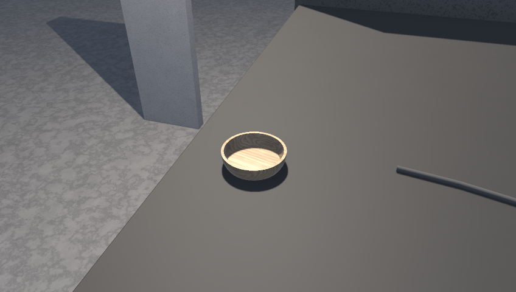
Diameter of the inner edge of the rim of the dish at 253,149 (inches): 2.4 inches
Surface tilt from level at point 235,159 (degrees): 0 deg
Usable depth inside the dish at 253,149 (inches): 0.6 inches
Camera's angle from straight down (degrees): 54 deg
